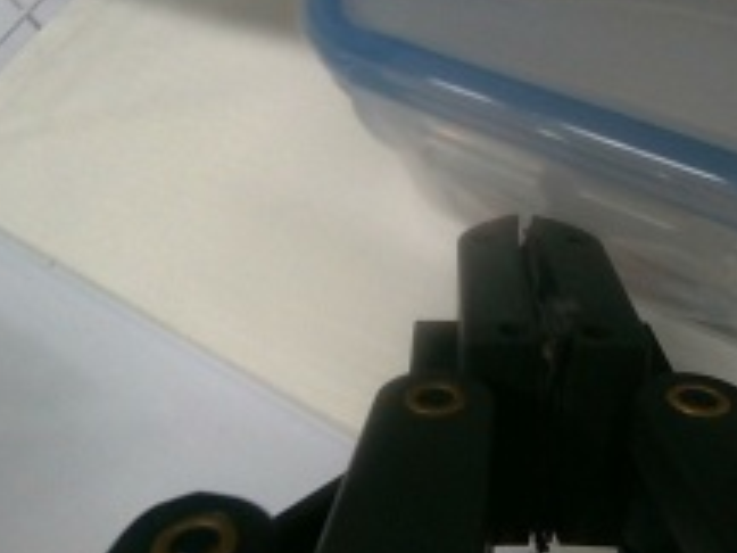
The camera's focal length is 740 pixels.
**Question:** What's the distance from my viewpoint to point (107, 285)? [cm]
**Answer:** 16.7cm.

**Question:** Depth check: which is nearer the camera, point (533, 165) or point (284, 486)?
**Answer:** Point (533, 165).

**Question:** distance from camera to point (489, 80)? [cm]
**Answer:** 9.2cm.

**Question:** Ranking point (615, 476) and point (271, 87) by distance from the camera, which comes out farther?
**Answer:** Point (271, 87).

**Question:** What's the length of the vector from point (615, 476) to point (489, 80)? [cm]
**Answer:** 5.0cm.

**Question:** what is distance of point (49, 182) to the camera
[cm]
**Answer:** 18.9cm.

